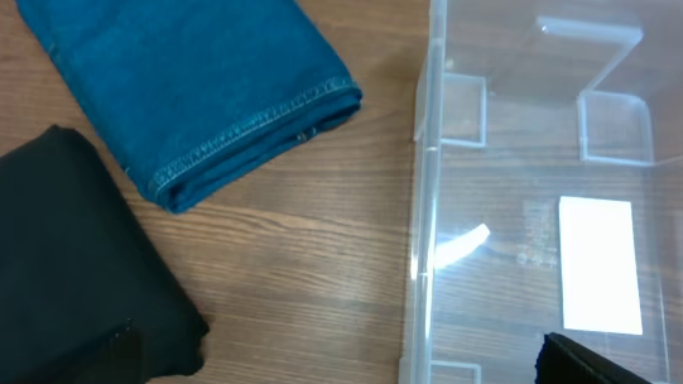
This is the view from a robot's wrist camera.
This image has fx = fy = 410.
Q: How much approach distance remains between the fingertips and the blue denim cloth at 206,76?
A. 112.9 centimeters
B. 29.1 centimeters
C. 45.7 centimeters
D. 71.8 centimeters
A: B
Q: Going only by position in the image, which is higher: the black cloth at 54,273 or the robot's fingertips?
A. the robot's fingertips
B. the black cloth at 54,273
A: B
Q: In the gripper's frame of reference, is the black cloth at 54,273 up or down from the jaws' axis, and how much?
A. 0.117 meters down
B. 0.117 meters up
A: A
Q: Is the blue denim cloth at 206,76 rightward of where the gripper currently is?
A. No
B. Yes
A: A
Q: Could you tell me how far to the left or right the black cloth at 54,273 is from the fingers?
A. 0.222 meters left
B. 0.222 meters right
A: A
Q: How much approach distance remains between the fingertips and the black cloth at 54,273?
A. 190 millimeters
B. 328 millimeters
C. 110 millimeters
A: A
